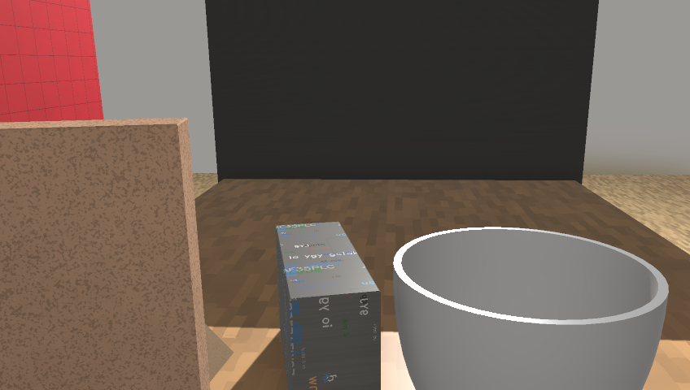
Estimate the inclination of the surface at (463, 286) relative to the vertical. 10 degrees
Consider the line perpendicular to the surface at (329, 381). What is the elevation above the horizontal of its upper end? 0 degrees
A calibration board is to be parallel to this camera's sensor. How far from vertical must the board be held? 14 degrees
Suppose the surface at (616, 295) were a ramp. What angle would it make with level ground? 84 degrees
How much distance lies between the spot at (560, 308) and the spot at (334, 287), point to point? 172 mm
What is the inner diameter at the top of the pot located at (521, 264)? 140 mm
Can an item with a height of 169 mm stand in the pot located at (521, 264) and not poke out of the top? no
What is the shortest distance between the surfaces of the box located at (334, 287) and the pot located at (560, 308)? 11 mm
